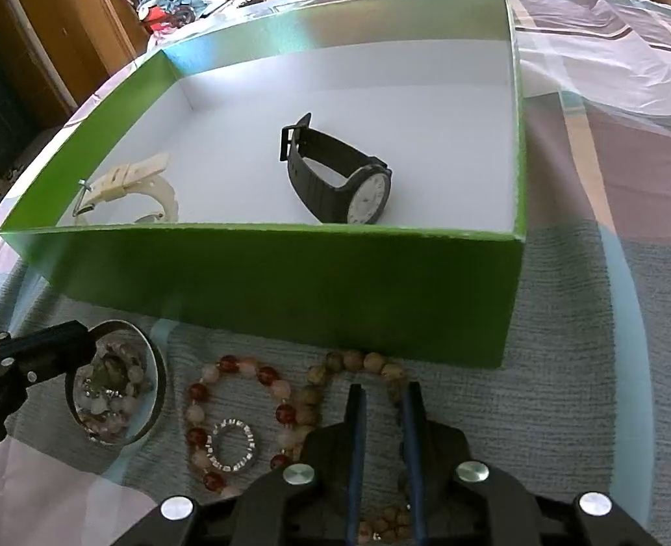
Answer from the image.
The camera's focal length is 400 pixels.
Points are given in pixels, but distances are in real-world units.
(1) Quick check: how far is the spot at pixel (234,345) from the spot at pixel (233,493)?
Solution: Around 6.5 centimeters, point to point.
(2) Say the depth of the spot at pixel (645,6).
Solution: About 32.5 centimeters.
(3) What's the z-distance of the spot at pixel (55,365) from the camera?
Solution: Close to 14.7 centimeters.
